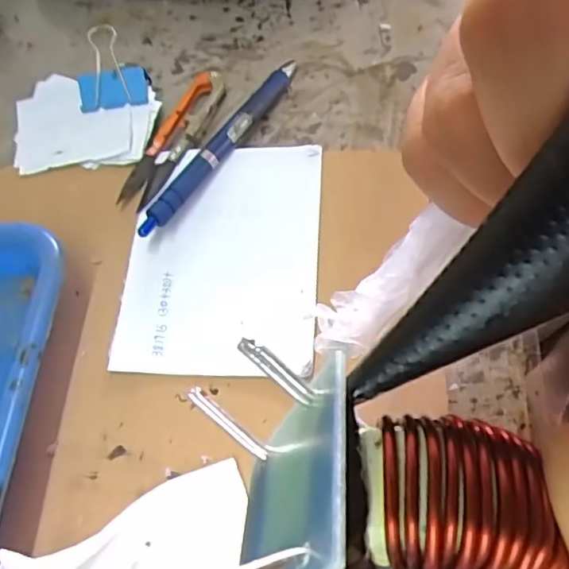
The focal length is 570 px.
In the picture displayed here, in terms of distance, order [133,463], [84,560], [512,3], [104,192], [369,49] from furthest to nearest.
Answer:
[369,49] → [104,192] → [133,463] → [84,560] → [512,3]

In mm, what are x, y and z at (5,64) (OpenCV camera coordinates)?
(-187, -147, 378)

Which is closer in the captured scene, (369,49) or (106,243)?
(106,243)

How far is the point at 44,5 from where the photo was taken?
0.404 m

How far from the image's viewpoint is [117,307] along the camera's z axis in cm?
27.9

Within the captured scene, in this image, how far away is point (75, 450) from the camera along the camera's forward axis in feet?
0.824

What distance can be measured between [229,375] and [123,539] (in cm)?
7.9

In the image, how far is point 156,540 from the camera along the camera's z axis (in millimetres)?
229

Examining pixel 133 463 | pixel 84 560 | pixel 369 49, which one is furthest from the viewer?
pixel 369 49

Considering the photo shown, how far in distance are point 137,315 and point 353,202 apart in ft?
0.450

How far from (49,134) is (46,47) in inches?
3.51

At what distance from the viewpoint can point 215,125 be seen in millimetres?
337

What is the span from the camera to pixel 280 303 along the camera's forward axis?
0.876 feet

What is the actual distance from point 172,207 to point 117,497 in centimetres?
13.7

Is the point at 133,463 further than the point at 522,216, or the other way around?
the point at 133,463

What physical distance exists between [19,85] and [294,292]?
0.804 ft

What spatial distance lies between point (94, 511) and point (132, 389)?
2.10 inches

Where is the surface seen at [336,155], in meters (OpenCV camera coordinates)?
(0.028, -0.070, 0.306)

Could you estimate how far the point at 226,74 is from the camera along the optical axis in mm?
349

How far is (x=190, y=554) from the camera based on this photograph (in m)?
0.226

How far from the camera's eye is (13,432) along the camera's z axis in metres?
0.224

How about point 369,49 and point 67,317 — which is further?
point 369,49

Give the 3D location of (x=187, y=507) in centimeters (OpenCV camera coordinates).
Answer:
(-4.0, 9.1, 23.2)
